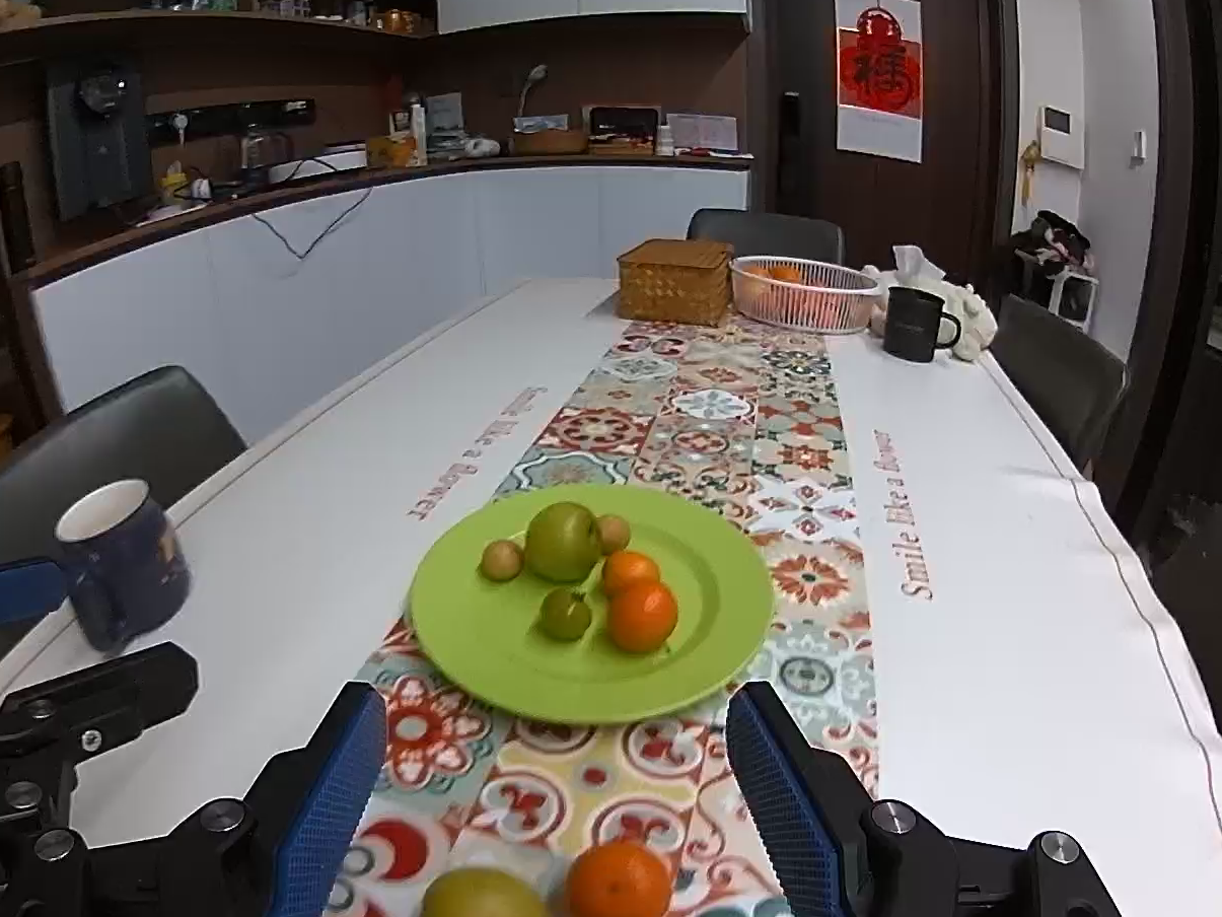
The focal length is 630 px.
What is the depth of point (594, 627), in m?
0.36
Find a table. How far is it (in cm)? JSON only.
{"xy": [1055, 655], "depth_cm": 31.4}
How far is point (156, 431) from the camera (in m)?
0.55
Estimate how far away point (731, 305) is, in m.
0.97
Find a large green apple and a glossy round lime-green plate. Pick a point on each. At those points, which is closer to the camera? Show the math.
Large green apple: at (563, 541), depth ~ 37.8 cm
Glossy round lime-green plate: at (487, 665), depth ~ 32.8 cm
Comparison: 32.8 < 37.8
Answer: glossy round lime-green plate
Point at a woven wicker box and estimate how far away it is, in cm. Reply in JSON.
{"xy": [673, 282], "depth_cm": 87.2}
